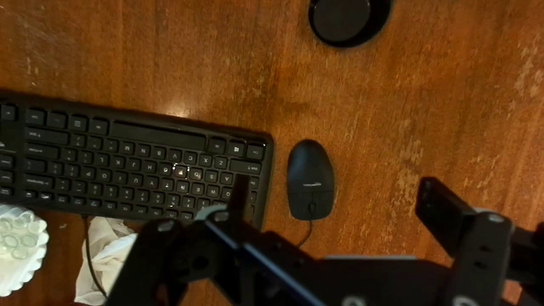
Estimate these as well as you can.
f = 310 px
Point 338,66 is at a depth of 15.0 inches.
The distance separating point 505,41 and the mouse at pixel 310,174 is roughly 11.4 inches.
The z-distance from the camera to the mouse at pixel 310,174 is 15.4 inches.
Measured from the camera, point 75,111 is 14.4 inches away.
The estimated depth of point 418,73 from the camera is 15.3 inches.
